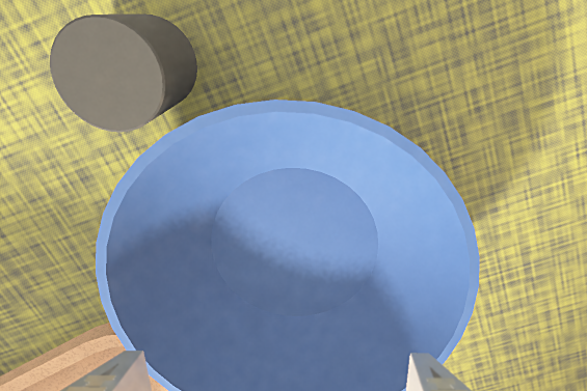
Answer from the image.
Prompt: Is the cylinder on the gripper's line, within 2 in?
Response: no

Prompt: Relative to the gripper, is the surface at (136, 213) on the left?
Response: yes

Prompt: In the wrist camera image, does the gripper need to move up or down to point straight at the surface at (136, 213)?
Response: up

